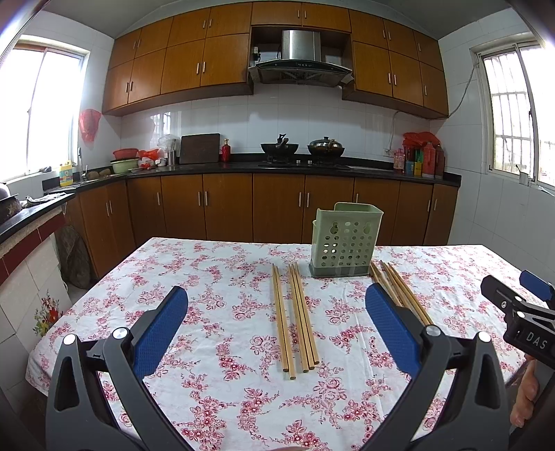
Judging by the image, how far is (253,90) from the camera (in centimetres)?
174.0

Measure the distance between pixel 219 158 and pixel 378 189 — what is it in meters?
1.439

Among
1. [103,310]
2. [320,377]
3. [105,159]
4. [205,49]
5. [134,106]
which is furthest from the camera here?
[105,159]

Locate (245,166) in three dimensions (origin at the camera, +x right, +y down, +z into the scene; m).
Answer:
(-0.231, -0.438, 1.542)

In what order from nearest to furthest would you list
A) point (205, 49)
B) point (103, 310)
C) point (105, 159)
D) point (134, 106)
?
1. point (103, 310)
2. point (205, 49)
3. point (134, 106)
4. point (105, 159)

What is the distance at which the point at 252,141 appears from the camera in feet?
6.288

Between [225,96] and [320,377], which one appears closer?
[320,377]

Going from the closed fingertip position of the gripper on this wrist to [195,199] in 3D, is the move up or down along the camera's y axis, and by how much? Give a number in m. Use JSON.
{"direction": "up", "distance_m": 0.230}

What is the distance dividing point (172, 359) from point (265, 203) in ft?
4.518

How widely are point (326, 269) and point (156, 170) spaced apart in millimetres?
1708

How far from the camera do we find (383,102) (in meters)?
1.624

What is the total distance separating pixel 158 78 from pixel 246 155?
1.167m

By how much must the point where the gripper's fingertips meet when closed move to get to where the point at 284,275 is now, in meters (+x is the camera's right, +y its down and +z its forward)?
(0.015, 0.066, 0.288)

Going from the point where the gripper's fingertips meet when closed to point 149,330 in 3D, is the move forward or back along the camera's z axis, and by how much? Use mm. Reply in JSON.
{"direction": "back", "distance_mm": 60}

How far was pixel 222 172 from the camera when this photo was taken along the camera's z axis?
1.467 metres

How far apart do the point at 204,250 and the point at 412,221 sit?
171.7cm

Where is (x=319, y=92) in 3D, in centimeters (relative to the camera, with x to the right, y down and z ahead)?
(41.5, -129.0, 176.3)

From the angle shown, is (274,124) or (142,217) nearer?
(142,217)

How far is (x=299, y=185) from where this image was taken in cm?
150.0

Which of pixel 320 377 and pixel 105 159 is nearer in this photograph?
pixel 320 377

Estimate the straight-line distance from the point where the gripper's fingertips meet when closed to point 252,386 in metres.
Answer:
0.156

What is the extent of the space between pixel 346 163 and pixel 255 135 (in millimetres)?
920

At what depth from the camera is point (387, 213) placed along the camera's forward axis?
1.556 metres

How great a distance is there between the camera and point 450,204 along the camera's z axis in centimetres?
151.5

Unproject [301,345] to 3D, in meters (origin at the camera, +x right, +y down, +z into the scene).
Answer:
(0.032, 0.156, 0.246)

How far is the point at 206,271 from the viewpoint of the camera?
1.373 feet

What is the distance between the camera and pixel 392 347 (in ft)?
0.244
